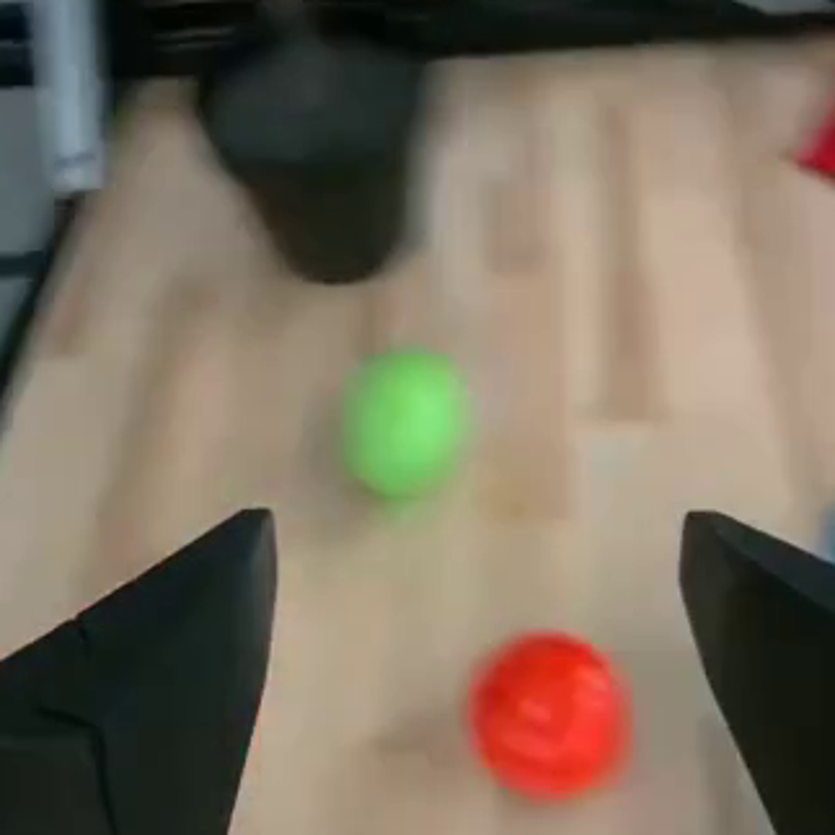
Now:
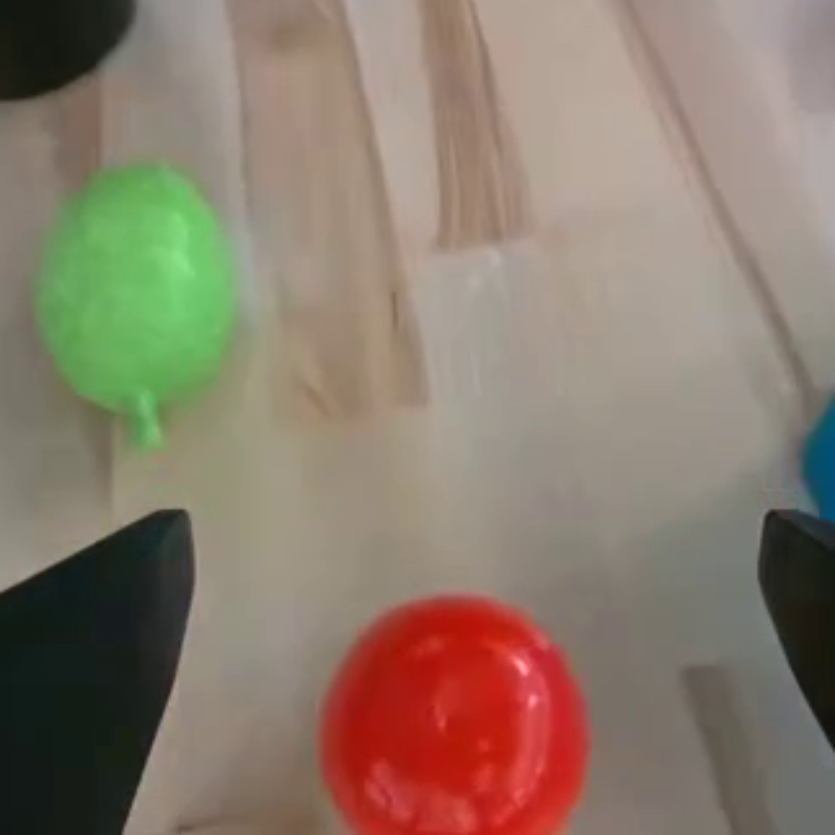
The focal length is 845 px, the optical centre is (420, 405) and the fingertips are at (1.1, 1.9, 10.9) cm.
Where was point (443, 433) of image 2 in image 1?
[578, 538]
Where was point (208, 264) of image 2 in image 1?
[447, 416]
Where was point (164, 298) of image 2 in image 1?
[419, 433]
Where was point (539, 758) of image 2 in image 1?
[595, 737]
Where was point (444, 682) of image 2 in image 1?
[542, 677]
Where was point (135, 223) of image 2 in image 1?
[410, 386]
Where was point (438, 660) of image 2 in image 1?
[540, 664]
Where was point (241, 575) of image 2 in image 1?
[435, 610]
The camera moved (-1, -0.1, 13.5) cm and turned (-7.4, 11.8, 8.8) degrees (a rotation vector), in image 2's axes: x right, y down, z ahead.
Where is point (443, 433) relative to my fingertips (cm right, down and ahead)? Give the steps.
Same point in image 1: (578, 538)
Lens distortion: small
Corrected for the turn = (578, 538) rotated by (7.4, -11.8, -8.8) degrees = (411, 415)
Shift in x = 411 - 443 = -32 px
Pixels from centre = 411 - 420 = -9 px
Depth = (focal length * move right - pixels from centre * move ahead) / shift = (845 * (-1) - (-9) * 13.5) / (-32) = (-845 - (-121.5)) / (-32) = -723.5 / (-32) = 22.6 cm
Right of the camera = (x - centre x) * depth / focal length = (443 - 420) * 22.6 / 845 = 0.6 cm
Down from the camera = (y - centre y) * depth / focal length = (433 - 405) * 22.6 / 845 = 0.7 cm
From the fingertips = (right, down, depth) - fingertips = (0.6, 0.7, 22.6) - (1.1, 1.9, 10.9) = (-0.5, -1.2, 11.7) cm
Between the fingers? no
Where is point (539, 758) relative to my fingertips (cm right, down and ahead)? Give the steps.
Same point in image 1: (595, 737)
Lens distortion: small
Corrected for the turn = (595, 737) rotated by (7.4, -11.8, -8.8) degrees = (453, 594)
Shift in y = 594 - 758 = -164 px
Pixels from centre = 594 - 405 = 189 px
Depth = (focal length * move down - pixels from centre * move ahead) / shift = (845 * (-0.1) - 189 * 13.5) / (-164) = (-84.5 - 2551.5) / (-164) = -2636 / (-164) = 16.1 cm
Right of the camera = (x - centre x) * depth / focal length = (539 - 420) * 16.1 / 845 = 2.3 cm
Down from the camera = (y - centre y) * depth / focal length = (758 - 405) * 16.1 / 845 = 6.7 cm
From the fingertips = (right, down, depth) - fingertips = (2.3, 6.7, 16.1) - (1.1, 1.9, 10.9) = (1.2, 4.8, 5.2) cm
Between the fingers? no
